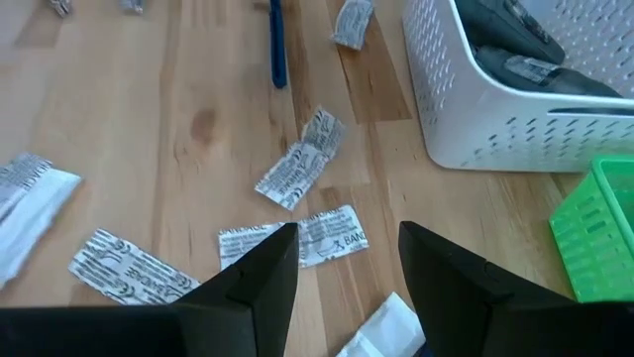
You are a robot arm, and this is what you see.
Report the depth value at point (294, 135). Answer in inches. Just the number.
9

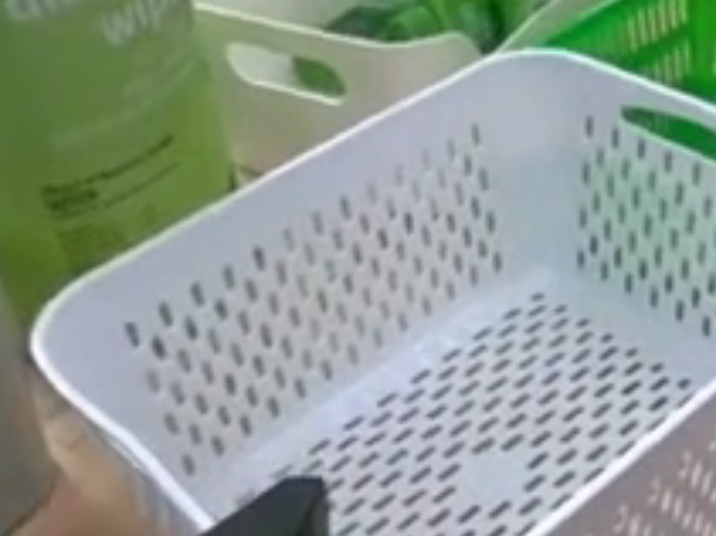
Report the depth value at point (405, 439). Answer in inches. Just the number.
14

